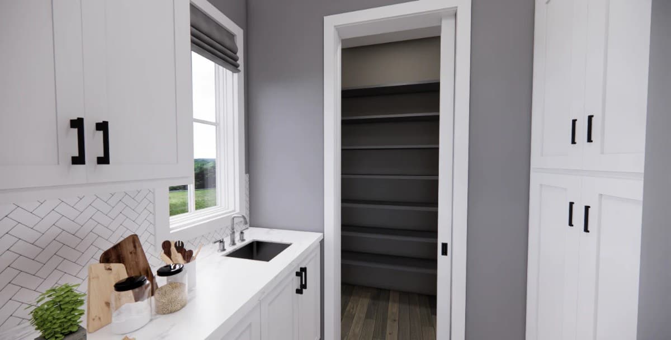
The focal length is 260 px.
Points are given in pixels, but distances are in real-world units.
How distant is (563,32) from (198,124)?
6.55 feet

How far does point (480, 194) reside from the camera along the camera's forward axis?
158 cm

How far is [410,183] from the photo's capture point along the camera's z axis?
9.43 ft

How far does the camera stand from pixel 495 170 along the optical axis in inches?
61.0

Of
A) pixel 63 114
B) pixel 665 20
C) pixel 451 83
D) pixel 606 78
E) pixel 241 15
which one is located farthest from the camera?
pixel 241 15

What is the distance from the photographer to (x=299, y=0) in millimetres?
1883

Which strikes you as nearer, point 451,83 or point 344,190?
point 451,83

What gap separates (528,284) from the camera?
148cm

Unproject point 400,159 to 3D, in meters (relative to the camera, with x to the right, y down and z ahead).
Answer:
(0.73, -0.12, 2.89)

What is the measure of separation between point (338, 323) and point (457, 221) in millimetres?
1153

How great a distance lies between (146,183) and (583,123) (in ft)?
5.13

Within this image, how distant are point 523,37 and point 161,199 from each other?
85.3 inches

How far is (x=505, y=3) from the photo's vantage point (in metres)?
1.51

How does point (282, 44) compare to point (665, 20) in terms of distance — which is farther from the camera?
point (282, 44)

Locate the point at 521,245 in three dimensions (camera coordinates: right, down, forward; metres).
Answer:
(1.10, 0.45, 1.52)

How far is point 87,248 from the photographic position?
952 millimetres

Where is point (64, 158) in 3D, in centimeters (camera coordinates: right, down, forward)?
(-62, -3, 59)

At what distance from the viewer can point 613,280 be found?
2.72ft

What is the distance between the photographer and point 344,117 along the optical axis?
2.74 metres

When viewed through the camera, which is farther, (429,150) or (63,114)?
(429,150)

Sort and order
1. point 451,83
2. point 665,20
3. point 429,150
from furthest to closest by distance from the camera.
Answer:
point 429,150 → point 451,83 → point 665,20

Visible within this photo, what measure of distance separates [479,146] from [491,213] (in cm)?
41

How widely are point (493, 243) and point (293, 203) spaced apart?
52.9 inches
